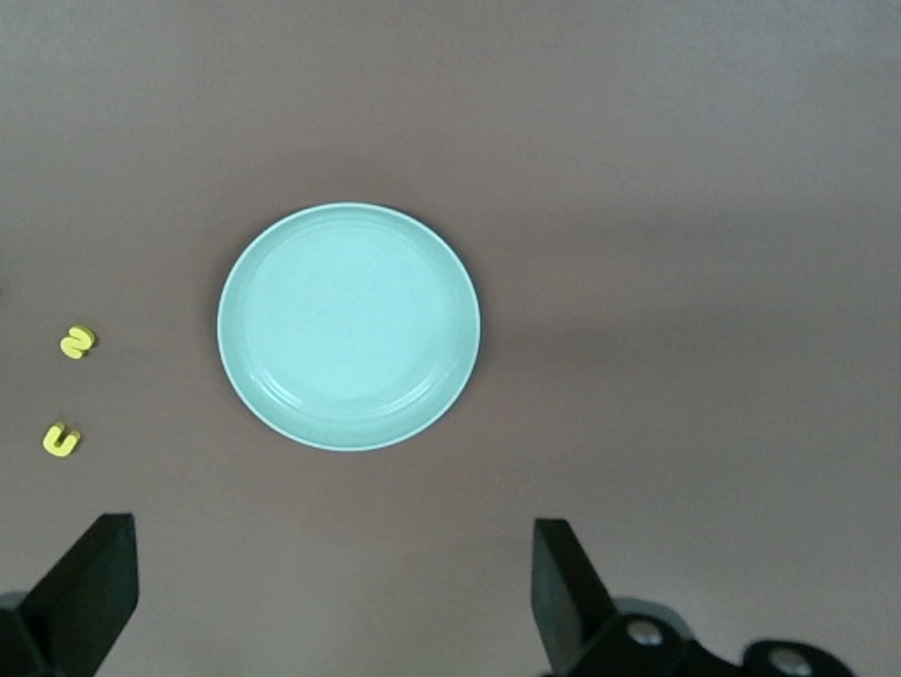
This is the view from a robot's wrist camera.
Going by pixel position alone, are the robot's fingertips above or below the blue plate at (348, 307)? In the 2D image, the robot's fingertips are below the blue plate at (348, 307).
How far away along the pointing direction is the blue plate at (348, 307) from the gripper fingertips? About 36.5 cm.
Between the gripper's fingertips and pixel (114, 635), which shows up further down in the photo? Pixel (114, 635) is further down in the photo.
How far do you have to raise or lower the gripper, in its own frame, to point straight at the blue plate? A correction of 0.3 cm up.
